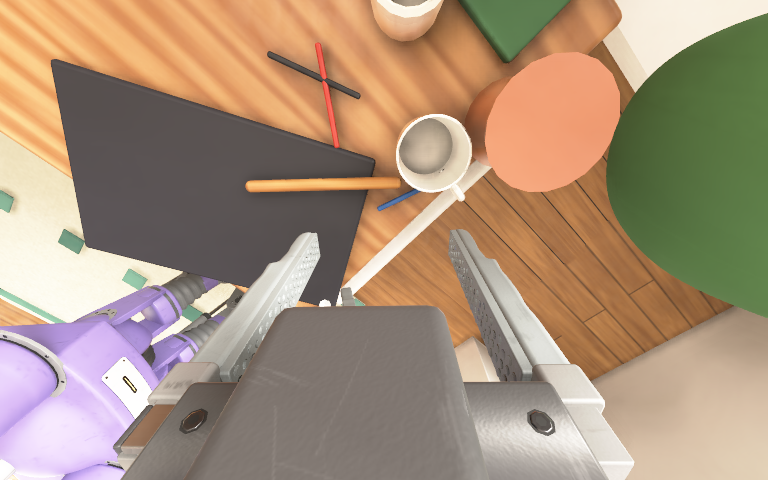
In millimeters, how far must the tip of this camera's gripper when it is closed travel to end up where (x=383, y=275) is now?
1244

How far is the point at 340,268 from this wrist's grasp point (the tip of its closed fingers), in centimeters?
33.1

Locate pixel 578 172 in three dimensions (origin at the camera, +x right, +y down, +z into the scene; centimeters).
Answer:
(21.8, -7.5, 30.3)

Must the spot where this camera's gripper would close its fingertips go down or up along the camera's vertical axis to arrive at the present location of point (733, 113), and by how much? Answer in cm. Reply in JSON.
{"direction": "up", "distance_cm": 3.9}

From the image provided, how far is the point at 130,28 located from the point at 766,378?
2367 millimetres

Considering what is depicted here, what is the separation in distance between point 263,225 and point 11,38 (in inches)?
15.73

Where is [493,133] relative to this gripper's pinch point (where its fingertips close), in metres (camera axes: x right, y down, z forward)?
(0.117, -0.115, 0.119)

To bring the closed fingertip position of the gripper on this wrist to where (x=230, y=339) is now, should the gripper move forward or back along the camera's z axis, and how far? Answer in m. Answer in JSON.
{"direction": "back", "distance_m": 0.082}

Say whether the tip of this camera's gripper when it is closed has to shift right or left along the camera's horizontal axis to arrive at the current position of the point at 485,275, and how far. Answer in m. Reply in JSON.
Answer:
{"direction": "right", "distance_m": 0.044}

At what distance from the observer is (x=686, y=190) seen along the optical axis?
0.090m

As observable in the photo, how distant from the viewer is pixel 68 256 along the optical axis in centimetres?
138.9

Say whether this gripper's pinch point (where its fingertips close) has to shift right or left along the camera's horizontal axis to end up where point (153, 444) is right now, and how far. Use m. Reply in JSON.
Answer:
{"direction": "left", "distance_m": 0.042}

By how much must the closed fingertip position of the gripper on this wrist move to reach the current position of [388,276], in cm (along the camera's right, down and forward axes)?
(2.4, 18.7, 123.2)

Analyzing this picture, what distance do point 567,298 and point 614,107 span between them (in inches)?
56.60

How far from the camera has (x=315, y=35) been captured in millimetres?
355

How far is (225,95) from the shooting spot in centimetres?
38.7

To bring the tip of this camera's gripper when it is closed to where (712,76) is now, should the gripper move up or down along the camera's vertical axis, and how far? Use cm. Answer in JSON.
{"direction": "up", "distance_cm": 5.5}

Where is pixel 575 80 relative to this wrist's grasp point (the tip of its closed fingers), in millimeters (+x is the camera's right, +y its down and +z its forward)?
(189, -159, 97)

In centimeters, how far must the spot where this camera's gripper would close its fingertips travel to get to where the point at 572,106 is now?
26.0

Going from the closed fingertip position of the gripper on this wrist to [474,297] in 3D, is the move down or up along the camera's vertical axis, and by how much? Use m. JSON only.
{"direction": "down", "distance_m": 0.023}
